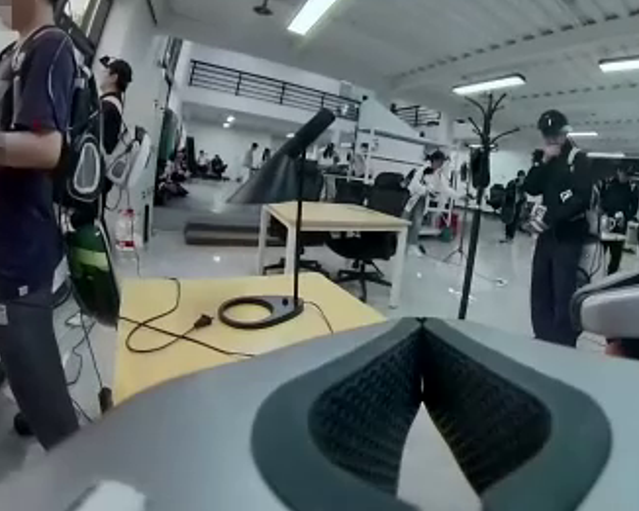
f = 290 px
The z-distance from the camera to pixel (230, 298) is 0.8 m.
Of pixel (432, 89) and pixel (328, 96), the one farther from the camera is pixel (328, 96).
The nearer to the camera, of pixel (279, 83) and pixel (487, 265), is pixel (487, 265).
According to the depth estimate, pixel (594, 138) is 3.7 m from the camera.
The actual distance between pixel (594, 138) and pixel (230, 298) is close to 6.4 m.
